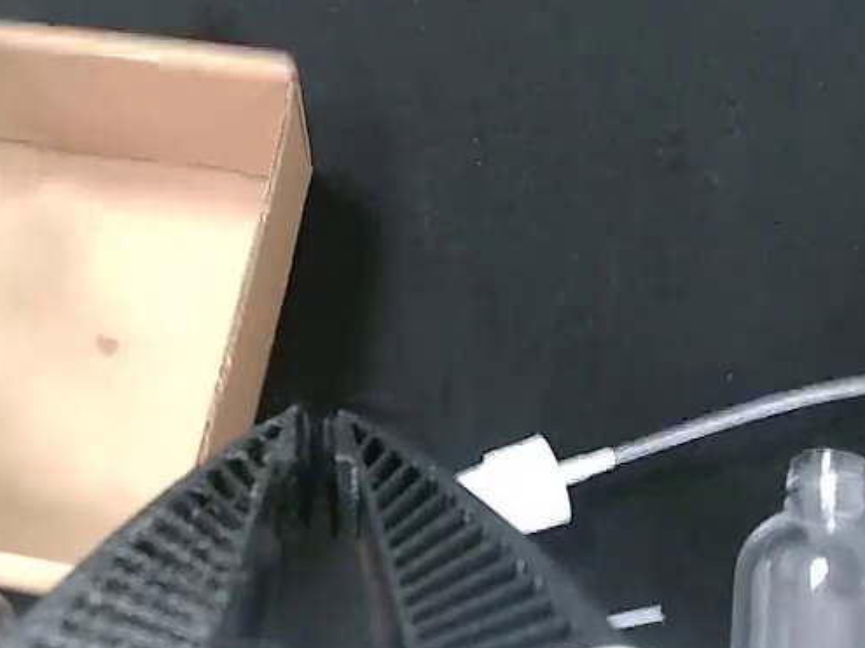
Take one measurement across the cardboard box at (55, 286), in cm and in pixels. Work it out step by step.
Actual span ≈ 15.5 cm
Endpoints: (20, 588), (86, 33)
Apparent span = √((86 - 20)² + (588 - 33)²) = 559 px
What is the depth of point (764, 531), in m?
0.197
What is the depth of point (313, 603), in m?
0.218
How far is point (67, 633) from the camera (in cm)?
8.5
